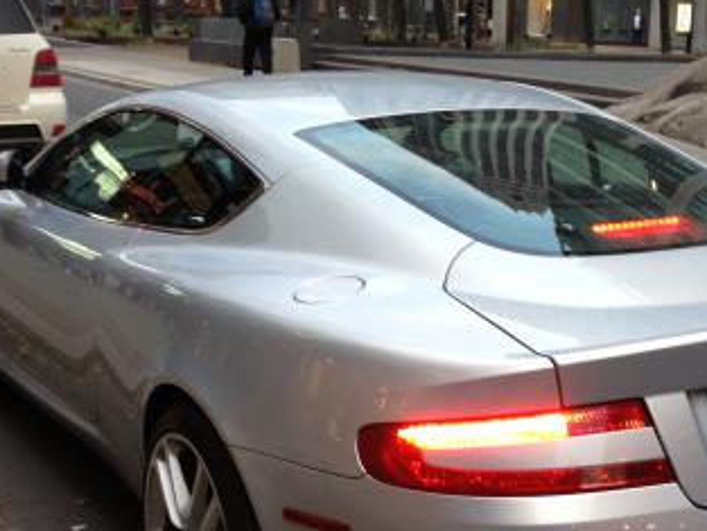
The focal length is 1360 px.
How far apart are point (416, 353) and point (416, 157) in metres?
1.08

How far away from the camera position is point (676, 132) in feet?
52.9

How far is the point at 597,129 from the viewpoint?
4.19 meters

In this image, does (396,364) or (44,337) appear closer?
(396,364)

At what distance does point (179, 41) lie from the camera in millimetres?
40225

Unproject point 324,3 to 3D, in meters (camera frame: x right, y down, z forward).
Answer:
(-0.77, -7.11, 37.73)

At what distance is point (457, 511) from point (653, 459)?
16.0 inches

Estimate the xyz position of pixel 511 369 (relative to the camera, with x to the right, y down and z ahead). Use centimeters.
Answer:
(31, 20, 261)

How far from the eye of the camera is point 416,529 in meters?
2.63

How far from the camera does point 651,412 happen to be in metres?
2.65

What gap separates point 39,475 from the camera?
5.02 metres

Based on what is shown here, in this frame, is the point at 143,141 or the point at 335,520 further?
the point at 143,141

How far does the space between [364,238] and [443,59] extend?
29.1 m

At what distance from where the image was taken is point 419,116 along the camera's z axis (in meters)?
3.97

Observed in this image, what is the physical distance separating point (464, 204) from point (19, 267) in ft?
6.58

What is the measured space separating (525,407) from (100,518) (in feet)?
7.91

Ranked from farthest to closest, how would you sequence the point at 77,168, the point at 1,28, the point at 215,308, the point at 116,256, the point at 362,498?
the point at 1,28
the point at 77,168
the point at 116,256
the point at 215,308
the point at 362,498

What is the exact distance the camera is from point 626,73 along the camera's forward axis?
3106cm

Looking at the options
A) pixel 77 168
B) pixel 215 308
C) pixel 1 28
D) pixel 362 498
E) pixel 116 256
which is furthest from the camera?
pixel 1 28

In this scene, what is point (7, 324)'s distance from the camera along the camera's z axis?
5.01 metres

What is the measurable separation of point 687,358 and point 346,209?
3.40ft

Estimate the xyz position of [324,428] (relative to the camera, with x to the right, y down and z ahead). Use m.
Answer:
(-0.06, 0.33, 2.80)

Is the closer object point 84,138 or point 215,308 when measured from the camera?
point 215,308
